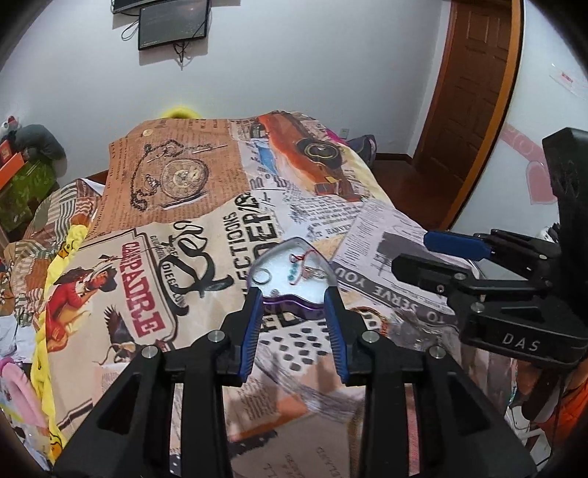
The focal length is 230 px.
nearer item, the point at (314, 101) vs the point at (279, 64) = point at (279, 64)
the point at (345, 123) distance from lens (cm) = 156.8
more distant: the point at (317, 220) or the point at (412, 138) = point at (412, 138)
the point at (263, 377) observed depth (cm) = 18.0
